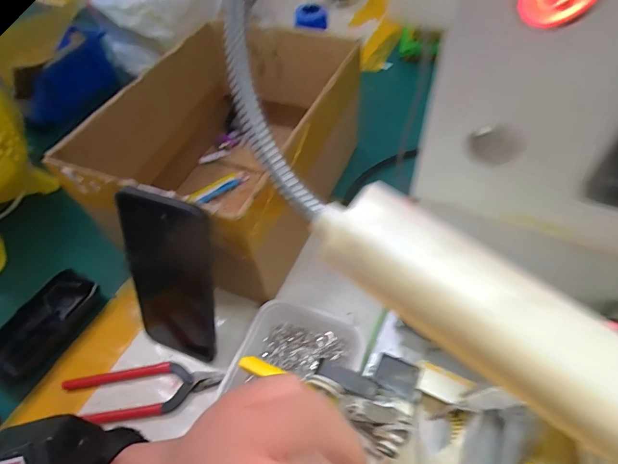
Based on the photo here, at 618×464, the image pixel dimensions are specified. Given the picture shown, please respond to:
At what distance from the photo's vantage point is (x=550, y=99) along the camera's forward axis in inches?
5.30

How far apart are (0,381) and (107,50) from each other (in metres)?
0.527

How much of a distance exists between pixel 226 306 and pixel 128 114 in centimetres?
21.9

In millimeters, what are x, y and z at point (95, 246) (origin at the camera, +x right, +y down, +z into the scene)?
(-261, 18, 463)

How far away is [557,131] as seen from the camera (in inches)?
5.62

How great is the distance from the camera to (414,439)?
27.1cm

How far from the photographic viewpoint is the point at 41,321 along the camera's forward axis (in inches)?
14.76

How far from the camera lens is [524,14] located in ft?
0.384

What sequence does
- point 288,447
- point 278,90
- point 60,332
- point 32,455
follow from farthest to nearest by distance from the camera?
point 278,90, point 60,332, point 32,455, point 288,447

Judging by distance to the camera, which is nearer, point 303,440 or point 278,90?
point 303,440

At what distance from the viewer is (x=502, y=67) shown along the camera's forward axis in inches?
5.19

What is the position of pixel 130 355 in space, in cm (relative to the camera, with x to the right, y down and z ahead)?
(-17.1, 11.9, 36.2)

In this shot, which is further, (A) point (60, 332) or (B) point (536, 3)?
(A) point (60, 332)

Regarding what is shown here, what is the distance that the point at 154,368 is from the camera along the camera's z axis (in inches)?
13.80

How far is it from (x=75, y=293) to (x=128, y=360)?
0.091 meters

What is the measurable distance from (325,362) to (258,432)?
0.065 m

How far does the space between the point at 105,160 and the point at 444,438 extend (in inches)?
15.58

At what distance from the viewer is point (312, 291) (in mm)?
384

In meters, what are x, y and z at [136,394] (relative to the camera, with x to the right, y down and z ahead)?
(-0.155, 0.146, 0.339)

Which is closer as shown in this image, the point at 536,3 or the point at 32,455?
the point at 536,3

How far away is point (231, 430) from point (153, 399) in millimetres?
207

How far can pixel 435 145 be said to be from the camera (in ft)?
0.558

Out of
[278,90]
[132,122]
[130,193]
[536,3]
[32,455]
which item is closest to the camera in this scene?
[536,3]
